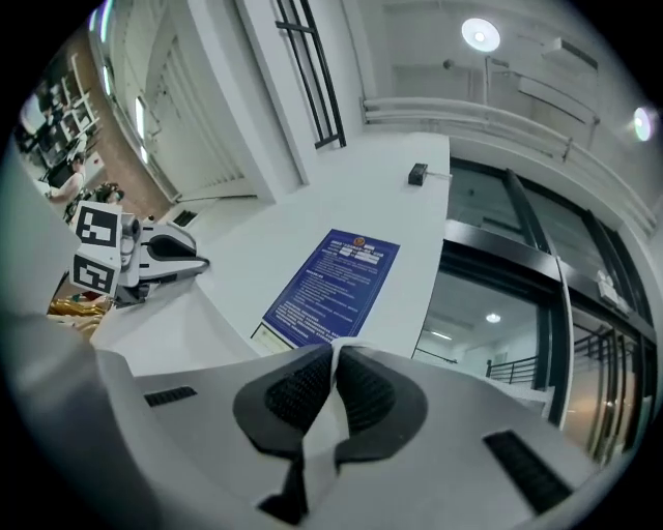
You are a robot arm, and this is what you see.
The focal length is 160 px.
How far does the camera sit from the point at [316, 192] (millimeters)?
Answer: Approximately 984 millimeters.
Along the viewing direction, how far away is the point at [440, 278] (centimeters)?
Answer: Approximately 85.4 centimeters.
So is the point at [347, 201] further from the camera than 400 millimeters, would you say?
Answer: Yes.
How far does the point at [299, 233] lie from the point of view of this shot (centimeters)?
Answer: Approximately 72.0 centimeters.
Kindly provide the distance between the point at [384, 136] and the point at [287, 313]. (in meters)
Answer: Approximately 2.530 meters.
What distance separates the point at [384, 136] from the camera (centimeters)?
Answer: Approximately 177.0 centimeters.
